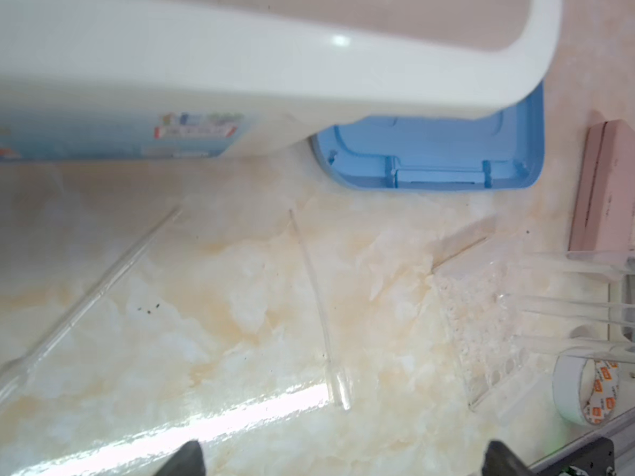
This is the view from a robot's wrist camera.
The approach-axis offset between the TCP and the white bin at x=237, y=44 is 0.8 centimetres.
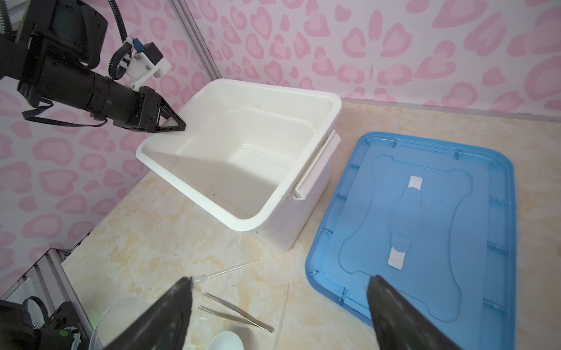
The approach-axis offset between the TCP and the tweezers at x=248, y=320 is 12.2 centimetres.
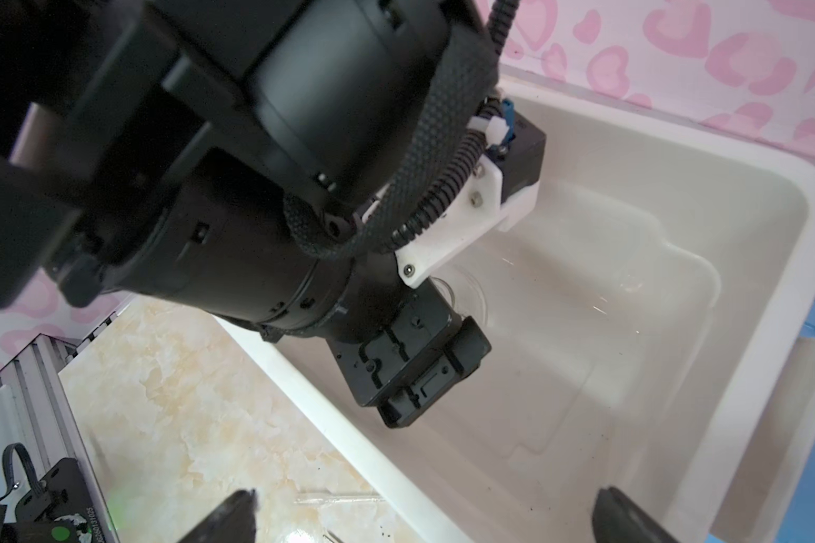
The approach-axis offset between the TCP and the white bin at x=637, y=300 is 20.0 centimetres.
